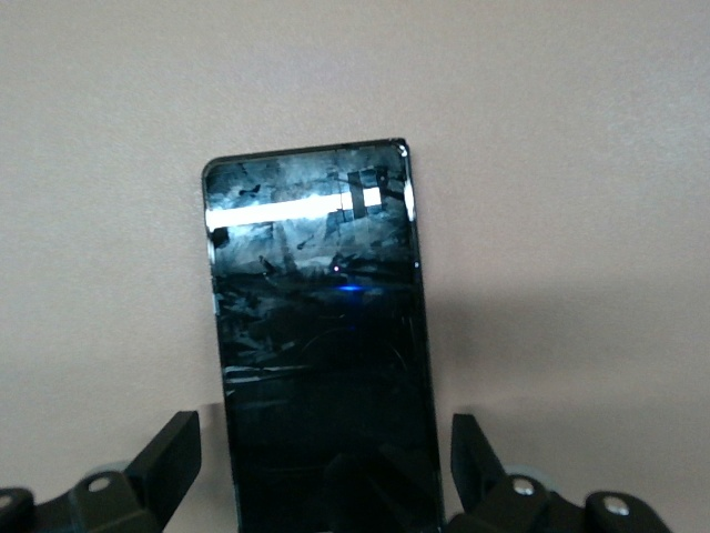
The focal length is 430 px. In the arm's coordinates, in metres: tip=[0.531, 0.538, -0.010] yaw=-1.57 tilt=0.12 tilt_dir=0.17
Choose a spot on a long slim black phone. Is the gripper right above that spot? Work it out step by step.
Long slim black phone: at (314, 250)
Where the gripper would land: (329, 424)
Gap right in the image ≈ -0.003 m
Gap up in the image ≈ 0.066 m
Image right, in the arm's axes = (cos(yaw), sin(yaw)) = (cos(-1.57), sin(-1.57)) = (0.001, -1.000)
Image up, in the arm's axes = (-sin(yaw), cos(yaw)) = (1.000, 0.001)
Move = gap right × image right + gap up × image up = -0.003 × (0.001, -1.000) + 0.066 × (1.000, 0.001) = (0.066, 0.003) m
Goal = tip + move = (0.531, 0.538) + (0.066, 0.003) = (0.597, 0.541) m
Length of the move = √(0.066² + 0.003²) = 0.066 m
Lined up (within 0.02 m)? 0.066 ≥ 0.02, so no
